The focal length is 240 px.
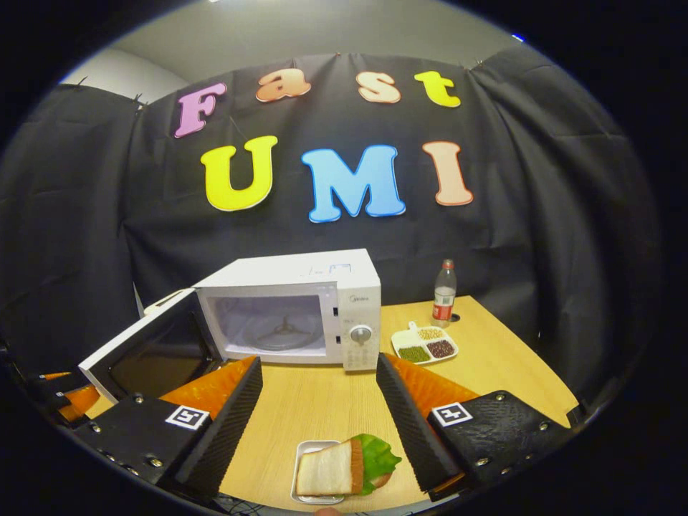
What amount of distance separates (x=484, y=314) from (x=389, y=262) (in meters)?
0.411

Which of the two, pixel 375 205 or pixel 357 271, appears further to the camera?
pixel 375 205

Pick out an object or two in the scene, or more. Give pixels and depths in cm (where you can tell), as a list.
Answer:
- door [150,355]: 23.5 cm
- sandwich [342,466]
- microwave [292,309]
- bottle [443,293]: 60.6 cm

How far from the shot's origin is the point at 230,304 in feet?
1.661

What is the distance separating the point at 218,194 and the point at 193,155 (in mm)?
256

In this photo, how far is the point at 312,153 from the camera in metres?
0.752

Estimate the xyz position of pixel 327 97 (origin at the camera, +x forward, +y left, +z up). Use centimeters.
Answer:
(71.1, 3.9, 73.5)

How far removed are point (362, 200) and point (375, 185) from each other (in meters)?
0.076

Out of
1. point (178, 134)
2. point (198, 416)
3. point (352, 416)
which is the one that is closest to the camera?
point (198, 416)

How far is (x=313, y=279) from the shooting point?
45.8cm

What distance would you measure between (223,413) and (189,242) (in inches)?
35.91

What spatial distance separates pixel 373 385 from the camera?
16.39 inches

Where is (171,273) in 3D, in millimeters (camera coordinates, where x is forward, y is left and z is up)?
(772, 729, -72)

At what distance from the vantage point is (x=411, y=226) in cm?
79.8

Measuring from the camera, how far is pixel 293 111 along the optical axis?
2.356ft

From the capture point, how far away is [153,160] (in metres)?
0.663

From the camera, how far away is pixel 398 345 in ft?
1.807
